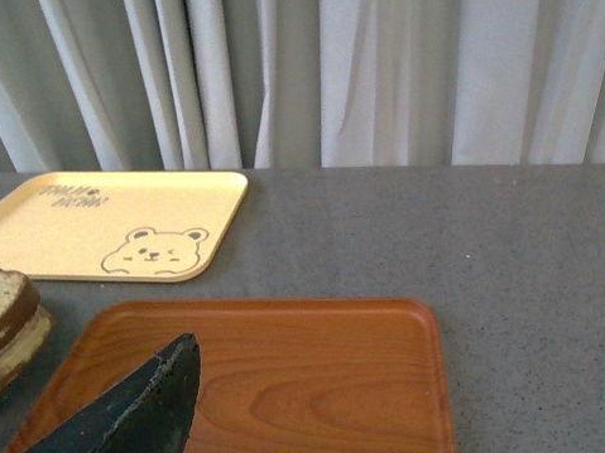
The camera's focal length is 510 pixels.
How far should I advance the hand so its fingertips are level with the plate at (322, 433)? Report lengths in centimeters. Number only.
16.2
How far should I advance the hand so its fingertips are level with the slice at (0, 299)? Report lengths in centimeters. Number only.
22.0
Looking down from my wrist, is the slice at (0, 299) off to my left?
yes
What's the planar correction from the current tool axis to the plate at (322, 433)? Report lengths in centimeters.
left: 4.0, then down: 22.9
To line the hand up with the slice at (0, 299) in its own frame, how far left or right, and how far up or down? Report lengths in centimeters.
left: 28.1, then down: 15.6
